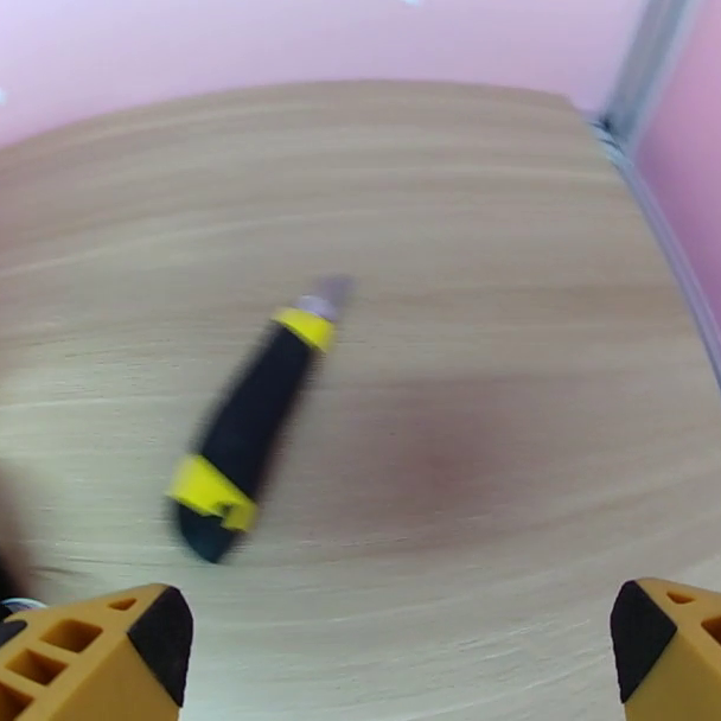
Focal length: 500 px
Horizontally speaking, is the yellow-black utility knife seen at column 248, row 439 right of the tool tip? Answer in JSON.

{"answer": false}

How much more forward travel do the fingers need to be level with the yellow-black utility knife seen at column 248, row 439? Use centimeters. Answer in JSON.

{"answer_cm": 13.9}

